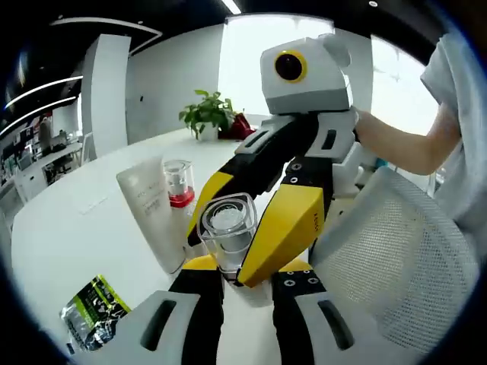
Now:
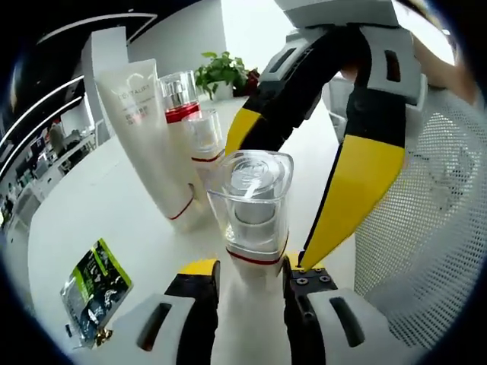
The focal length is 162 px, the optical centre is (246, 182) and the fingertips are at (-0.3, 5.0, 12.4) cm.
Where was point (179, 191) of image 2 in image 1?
[173, 246]
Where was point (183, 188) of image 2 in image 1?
[176, 245]
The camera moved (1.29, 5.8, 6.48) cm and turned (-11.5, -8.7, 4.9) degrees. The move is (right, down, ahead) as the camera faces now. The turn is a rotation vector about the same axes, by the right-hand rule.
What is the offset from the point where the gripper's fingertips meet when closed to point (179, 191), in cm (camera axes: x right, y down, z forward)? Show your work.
Same point in image 1: (173, 246)
Lens distortion: too large to triangulate
Depth by eye: about 15.3 cm
Right of the camera: about -6.7 cm
Down from the camera: about 0.9 cm
From the fingertips = (right, down, depth) - fingertips = (-6.7, 0.9, 15.3) - (-0.3, 5.0, 12.4) = (-6.4, -4.1, 2.9) cm
Would closing now pinch that exact spot? no
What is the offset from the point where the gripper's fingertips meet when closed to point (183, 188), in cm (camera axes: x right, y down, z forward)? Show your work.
Same point in image 1: (176, 245)
Lens distortion: too large to triangulate
Depth by eye: about 15.6 cm
Right of the camera: about -6.5 cm
Down from the camera: about 0.6 cm
From the fingertips = (right, down, depth) - fingertips = (-6.5, 0.6, 15.6) - (-0.3, 5.0, 12.4) = (-6.2, -4.4, 3.2) cm
Would closing now pinch that exact spot? no
